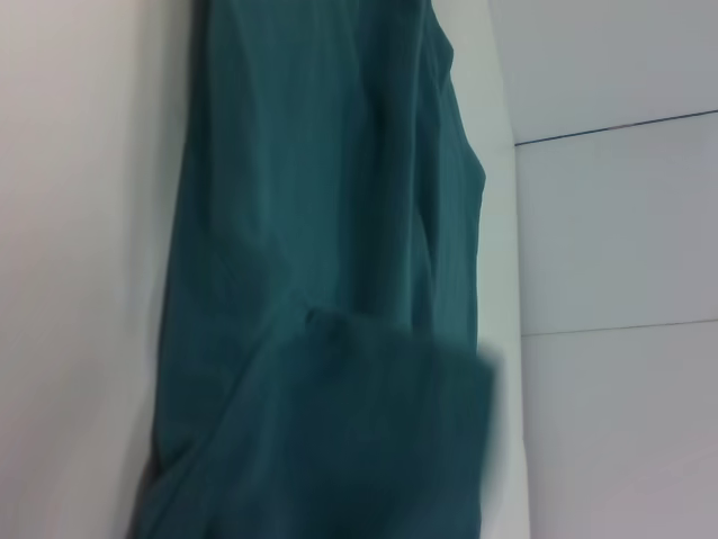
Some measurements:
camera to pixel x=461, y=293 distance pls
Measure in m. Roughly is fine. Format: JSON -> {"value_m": 0.59}
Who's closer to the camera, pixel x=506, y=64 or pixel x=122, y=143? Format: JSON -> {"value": "pixel x=122, y=143"}
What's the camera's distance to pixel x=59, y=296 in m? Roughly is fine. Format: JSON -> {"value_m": 0.14}
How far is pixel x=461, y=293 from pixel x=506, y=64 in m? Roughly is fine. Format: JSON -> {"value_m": 0.68}
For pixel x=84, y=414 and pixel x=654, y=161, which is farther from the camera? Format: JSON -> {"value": "pixel x=654, y=161"}
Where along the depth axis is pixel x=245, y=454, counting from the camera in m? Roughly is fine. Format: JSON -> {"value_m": 0.17}
